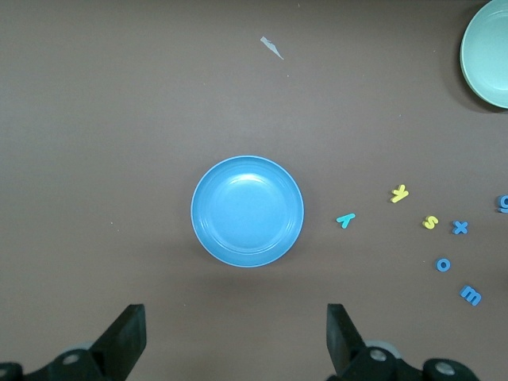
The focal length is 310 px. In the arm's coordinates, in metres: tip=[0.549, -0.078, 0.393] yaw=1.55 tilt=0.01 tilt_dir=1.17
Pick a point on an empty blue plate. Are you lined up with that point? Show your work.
Empty blue plate: pixel (247, 210)
Going straight down, the gripper lands at: (249, 208)
Offset right in the picture ≈ -0.005 m
Offset up in the picture ≈ -0.004 m
Picture right, in the arm's axes = (cos(yaw), sin(yaw)) = (cos(1.55), sin(1.55)) = (0.021, 1.000)
Picture up, in the arm's axes = (-sin(yaw), cos(yaw)) = (-1.000, 0.021)
Move = offset right × picture right + offset up × picture up = -0.005 × (0.021, 1.000) + (-0.004) × (-1.000, 0.021) = (0.004, -0.005) m
New position = tip + move = (0.549, -0.078) + (0.004, -0.005) = (0.553, -0.083) m
Distance to move = √(0.004² + (-0.005)²) = 0.006 m
Lined up (within 0.02 m)? 0.006 < 0.02, so yes
